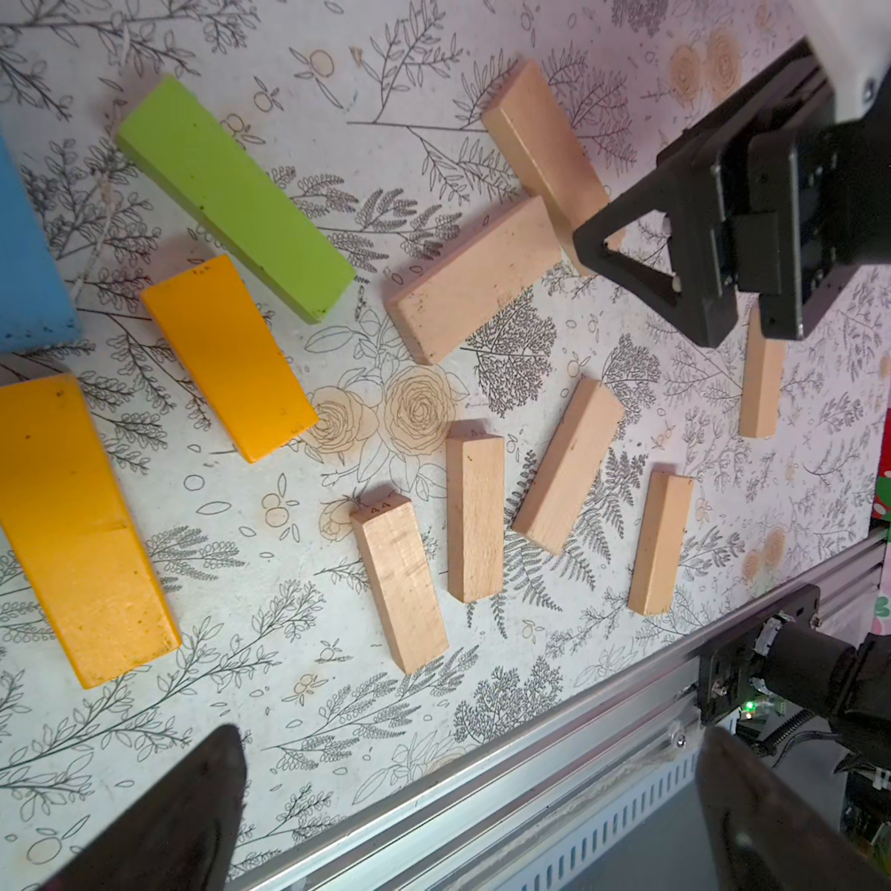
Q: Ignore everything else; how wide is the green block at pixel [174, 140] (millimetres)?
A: About 26 mm
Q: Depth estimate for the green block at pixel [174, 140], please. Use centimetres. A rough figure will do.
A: About 15 cm
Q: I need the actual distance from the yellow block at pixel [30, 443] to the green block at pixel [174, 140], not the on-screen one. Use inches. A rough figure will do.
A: About 4 in
